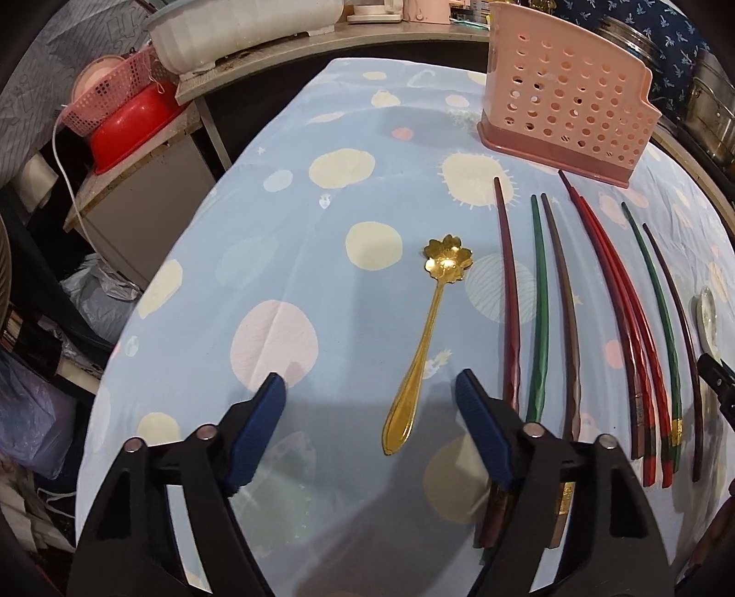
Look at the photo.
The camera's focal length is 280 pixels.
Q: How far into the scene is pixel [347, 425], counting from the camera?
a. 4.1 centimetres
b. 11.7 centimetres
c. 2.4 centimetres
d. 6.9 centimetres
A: b. 11.7 centimetres
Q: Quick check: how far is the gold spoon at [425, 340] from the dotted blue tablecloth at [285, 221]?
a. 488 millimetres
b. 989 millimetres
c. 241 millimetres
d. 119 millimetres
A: d. 119 millimetres
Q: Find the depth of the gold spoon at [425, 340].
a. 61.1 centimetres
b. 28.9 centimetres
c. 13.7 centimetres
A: c. 13.7 centimetres
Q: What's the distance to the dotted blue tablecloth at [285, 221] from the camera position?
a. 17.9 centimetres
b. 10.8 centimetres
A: a. 17.9 centimetres
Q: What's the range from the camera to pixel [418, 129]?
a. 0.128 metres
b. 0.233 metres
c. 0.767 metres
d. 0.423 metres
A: b. 0.233 metres
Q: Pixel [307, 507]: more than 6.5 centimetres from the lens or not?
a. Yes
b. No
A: a. Yes
